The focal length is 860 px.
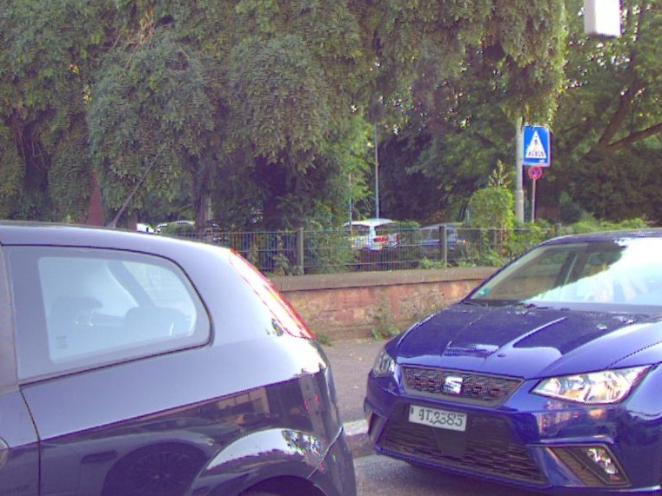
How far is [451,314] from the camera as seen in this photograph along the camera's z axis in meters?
5.44

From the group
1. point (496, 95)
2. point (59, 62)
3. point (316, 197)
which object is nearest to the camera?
point (59, 62)

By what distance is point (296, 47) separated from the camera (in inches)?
353

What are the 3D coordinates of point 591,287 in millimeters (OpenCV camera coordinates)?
(1789, 253, 6626)

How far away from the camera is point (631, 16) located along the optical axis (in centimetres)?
2965

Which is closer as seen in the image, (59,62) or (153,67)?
(153,67)

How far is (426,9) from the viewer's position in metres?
9.35

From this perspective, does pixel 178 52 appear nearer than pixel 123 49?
Yes

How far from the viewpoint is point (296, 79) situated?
8776mm

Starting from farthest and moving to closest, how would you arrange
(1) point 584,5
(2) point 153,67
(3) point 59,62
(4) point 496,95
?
1. (1) point 584,5
2. (4) point 496,95
3. (3) point 59,62
4. (2) point 153,67

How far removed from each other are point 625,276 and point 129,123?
16.1ft

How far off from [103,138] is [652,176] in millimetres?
26889

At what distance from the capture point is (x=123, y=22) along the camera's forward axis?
964 cm

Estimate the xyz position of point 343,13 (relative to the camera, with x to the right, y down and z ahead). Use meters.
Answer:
(0.12, -2.50, 9.57)

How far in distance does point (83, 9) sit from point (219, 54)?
69.0 inches

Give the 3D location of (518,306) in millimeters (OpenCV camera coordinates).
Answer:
(1039, 316, 5324)

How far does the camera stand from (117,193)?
8783 millimetres

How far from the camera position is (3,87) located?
9145mm

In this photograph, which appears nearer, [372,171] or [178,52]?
[178,52]

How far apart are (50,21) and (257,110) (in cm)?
270

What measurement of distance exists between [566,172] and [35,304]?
102 feet

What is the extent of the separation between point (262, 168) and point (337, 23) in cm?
293

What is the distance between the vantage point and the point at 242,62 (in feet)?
28.9
